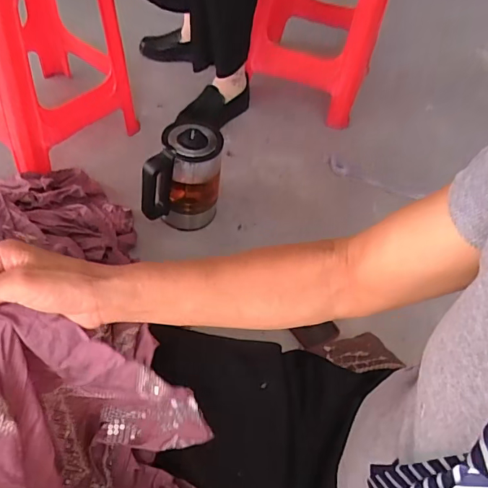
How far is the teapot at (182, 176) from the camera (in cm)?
93.9
